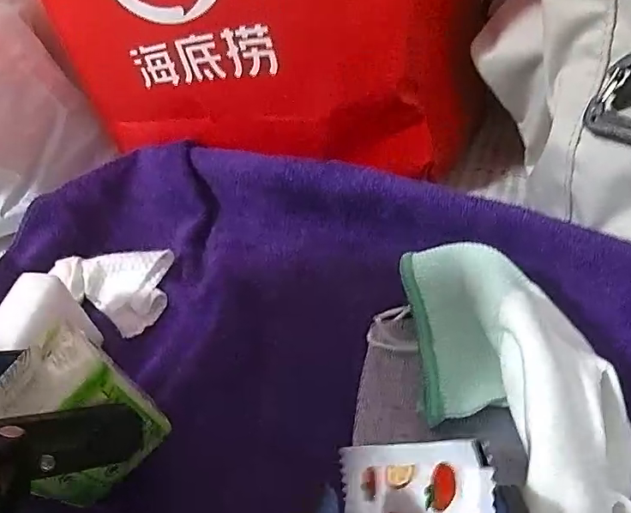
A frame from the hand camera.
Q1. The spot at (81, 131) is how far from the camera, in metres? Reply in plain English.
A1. The camera is separated from the spot at (81, 131) by 0.350 metres.

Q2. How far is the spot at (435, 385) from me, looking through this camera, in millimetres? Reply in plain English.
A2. The spot at (435, 385) has a depth from the camera of 176 millimetres.

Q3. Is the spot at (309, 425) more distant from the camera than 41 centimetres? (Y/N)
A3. N

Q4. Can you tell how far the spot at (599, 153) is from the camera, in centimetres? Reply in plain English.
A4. The range from the camera to the spot at (599, 153) is 17.9 centimetres.

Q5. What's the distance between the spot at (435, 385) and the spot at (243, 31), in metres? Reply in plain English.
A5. As the crow flies, the spot at (435, 385) to the spot at (243, 31) is 0.179 metres.

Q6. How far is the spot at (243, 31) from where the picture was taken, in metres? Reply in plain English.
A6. The spot at (243, 31) lies at roughly 0.232 metres from the camera.

